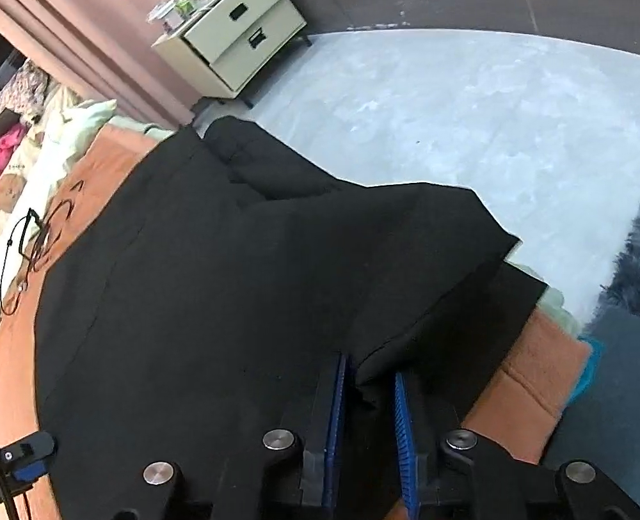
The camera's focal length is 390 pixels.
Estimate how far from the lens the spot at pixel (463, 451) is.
Approximately 6.8 centimeters
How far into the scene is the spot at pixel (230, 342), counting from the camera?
Approximately 15.7 centimeters
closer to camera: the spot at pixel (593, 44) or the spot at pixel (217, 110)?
The spot at pixel (593, 44)
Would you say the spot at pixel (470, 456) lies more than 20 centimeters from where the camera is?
No
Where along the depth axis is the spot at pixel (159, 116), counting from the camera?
Approximately 149.6 centimeters
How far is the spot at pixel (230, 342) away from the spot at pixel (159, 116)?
Approximately 161.0 centimeters
